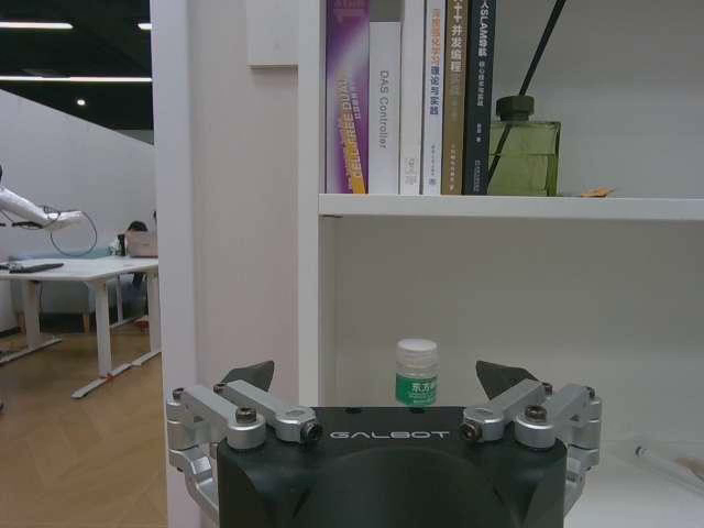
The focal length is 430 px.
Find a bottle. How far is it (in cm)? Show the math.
Position in the image: (416, 354)
Opposite edges: (396, 372), (437, 372)
Apparent size = 437 − 396 = 41 px
True size ≈ 4.0 cm
Distance from the camera = focal length × true size / apparent size = 430 × 4.0 / 41 = 42.0 cm
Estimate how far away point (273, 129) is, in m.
0.614
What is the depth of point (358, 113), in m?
0.427
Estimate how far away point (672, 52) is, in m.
0.583
